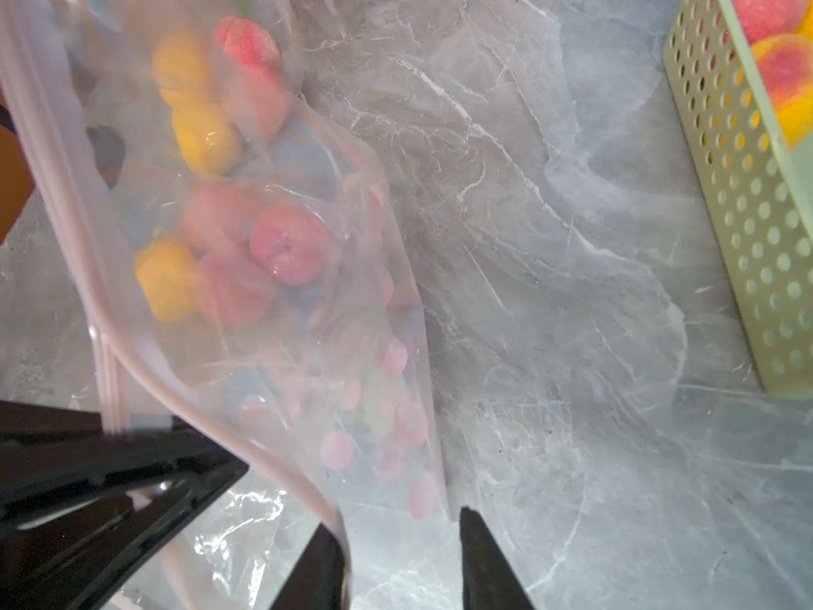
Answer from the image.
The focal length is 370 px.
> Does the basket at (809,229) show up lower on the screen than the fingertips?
no
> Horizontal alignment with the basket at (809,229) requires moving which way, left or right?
right
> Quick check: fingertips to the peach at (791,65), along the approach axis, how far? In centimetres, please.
19.5
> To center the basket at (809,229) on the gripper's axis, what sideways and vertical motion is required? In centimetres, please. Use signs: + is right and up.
18.8, 4.7
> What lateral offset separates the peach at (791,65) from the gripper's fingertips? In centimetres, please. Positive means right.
22.7
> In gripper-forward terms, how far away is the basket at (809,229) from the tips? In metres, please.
0.109
